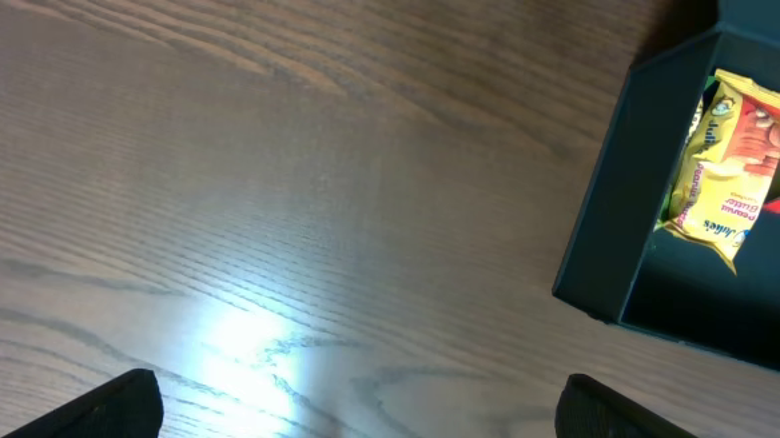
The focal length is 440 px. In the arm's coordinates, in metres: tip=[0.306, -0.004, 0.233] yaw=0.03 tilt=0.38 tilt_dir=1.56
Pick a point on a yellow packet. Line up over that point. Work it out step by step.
Yellow packet: at (731, 155)
Spot straight below the gripper: (349, 260)
Gap right in the image ≈ 0.236 m
Gap up in the image ≈ 0.076 m
Image right, in the arm's axes = (cos(yaw), sin(yaw)) = (cos(0.03), sin(0.03)) = (1.000, 0.030)
Image up, in the arm's axes = (-sin(yaw), cos(yaw)) = (-0.030, 1.000)
Move = gap right · image right + gap up · image up = 0.236 · (1.000, 0.030) + 0.076 · (-0.030, 1.000) = (0.234, 0.083) m
Target = tip + move = (0.306, -0.004) + (0.234, 0.083) = (0.540, 0.079) m
Distance to move = √(0.234² + 0.083²) = 0.248 m
Already lined up (within 0.02 m)? 0.248 ≥ 0.02, so no
